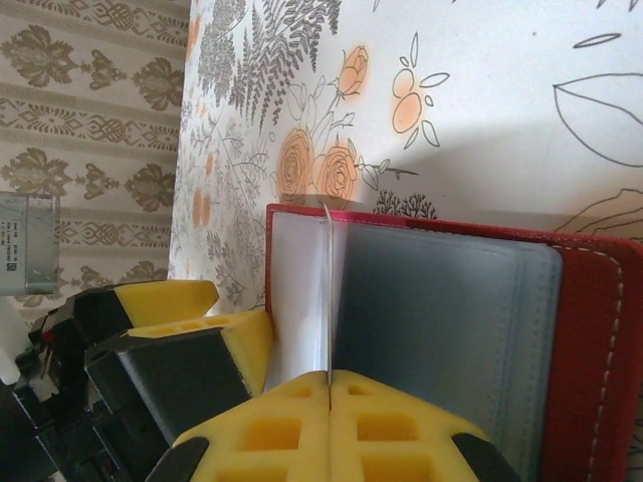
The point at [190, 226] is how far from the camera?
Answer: 0.398 metres
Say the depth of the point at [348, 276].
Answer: 0.121 metres
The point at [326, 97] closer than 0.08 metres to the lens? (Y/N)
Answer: N
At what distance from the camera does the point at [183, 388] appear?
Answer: 0.146 metres
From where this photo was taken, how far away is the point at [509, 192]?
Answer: 0.087 metres
